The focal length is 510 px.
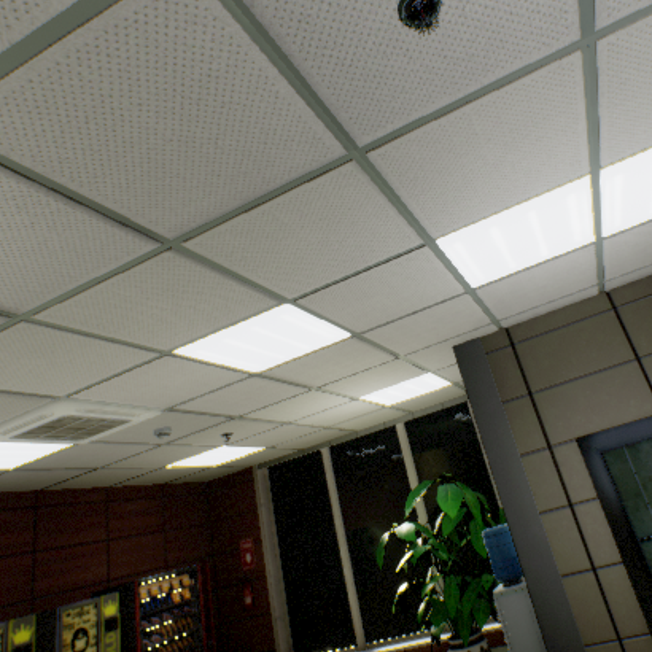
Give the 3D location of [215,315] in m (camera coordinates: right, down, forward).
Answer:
(-0.67, -0.08, 3.36)

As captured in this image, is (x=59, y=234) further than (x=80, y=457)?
No

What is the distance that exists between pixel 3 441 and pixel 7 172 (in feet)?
11.3

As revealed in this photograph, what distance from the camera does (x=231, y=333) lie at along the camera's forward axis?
3662 mm

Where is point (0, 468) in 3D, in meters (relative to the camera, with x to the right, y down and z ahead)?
(-3.14, 1.37, 5.69)

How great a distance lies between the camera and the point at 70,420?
4545 mm

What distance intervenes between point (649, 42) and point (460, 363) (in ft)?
11.7

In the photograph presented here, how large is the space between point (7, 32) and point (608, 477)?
4704 millimetres

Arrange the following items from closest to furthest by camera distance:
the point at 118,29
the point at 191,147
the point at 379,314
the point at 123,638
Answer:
the point at 118,29, the point at 191,147, the point at 379,314, the point at 123,638

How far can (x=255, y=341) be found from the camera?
12.8 ft

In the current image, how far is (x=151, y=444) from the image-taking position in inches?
242

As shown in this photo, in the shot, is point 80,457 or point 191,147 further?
point 80,457

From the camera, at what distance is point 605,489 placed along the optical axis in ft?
13.5

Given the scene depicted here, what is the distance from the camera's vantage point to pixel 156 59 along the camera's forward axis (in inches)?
62.5

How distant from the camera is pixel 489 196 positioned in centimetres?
261

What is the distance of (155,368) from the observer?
13.1ft

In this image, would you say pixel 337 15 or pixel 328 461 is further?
pixel 328 461

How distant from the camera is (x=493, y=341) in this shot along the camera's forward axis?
4907 mm

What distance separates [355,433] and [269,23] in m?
7.38

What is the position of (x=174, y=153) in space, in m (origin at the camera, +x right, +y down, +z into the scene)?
(-0.56, -0.66, 1.97)

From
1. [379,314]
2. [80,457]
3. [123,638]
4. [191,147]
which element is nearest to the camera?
[191,147]

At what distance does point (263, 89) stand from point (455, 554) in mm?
6654

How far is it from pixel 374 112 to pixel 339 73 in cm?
24
